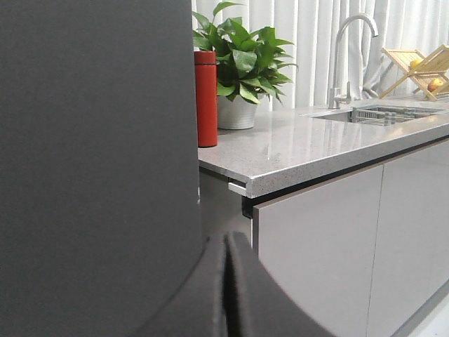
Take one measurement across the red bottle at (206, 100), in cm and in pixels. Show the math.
True span ≈ 23.7 cm
Edge pixels: (205, 50), (208, 146)
Span in the image = √((208 − 205)² + (146 − 50)²) = 96 px
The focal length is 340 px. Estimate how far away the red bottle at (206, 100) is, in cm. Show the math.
Distance = focal length × true span / span in the image = 340 × 23.7 / 96 = 83.9 cm
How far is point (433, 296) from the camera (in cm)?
149.2
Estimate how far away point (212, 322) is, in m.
0.07
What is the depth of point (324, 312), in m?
0.91
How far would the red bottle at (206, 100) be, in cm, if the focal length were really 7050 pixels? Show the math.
Distance = focal length × true span / span in the image = 7050 × 23.7 / 96 = 1740.5 cm
